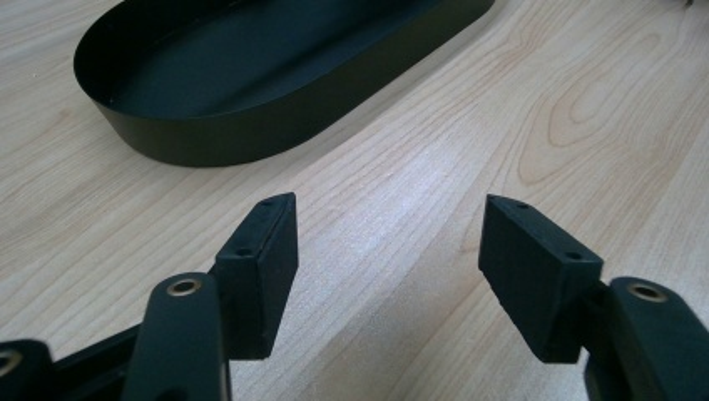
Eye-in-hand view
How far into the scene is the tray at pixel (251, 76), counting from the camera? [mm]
215 millimeters.
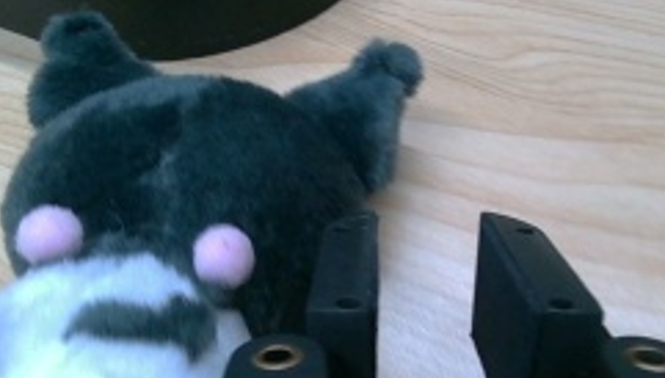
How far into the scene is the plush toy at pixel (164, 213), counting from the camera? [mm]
107 millimeters.
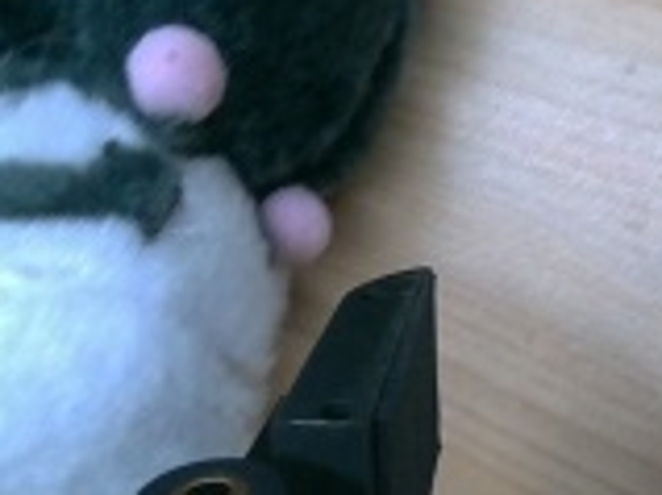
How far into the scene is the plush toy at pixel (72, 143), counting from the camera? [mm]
105 millimeters.
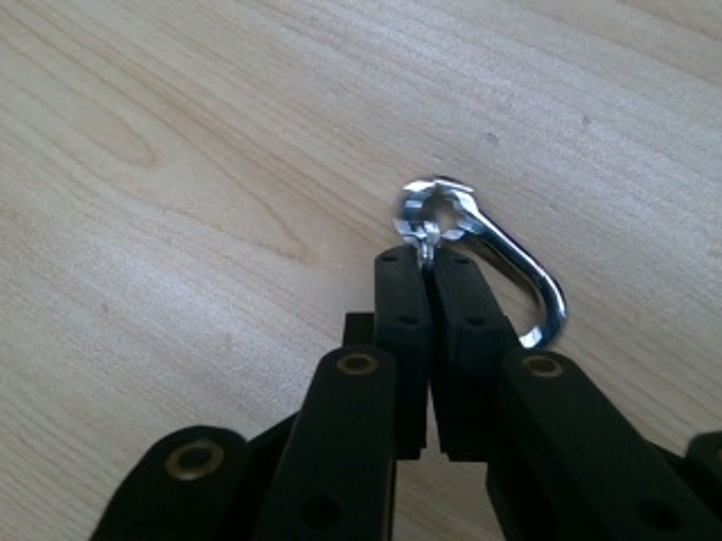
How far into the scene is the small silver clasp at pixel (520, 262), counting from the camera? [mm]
116 millimeters.
